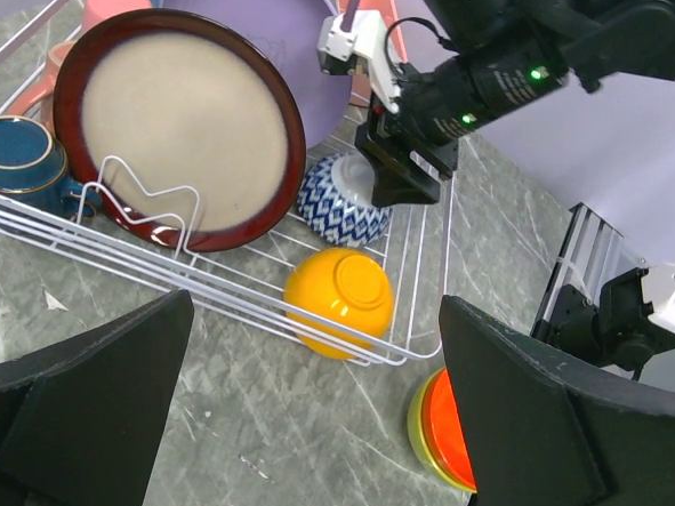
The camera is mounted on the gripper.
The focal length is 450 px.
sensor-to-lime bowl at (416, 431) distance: 39.8 centimeters
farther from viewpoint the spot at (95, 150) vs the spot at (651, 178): the spot at (651, 178)
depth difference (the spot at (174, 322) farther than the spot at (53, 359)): 4.6 centimeters
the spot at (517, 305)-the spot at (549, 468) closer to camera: the spot at (549, 468)
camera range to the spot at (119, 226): 42.0 centimeters
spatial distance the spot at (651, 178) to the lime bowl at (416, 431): 56.0 centimeters
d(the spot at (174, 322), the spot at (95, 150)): 30.3 centimeters
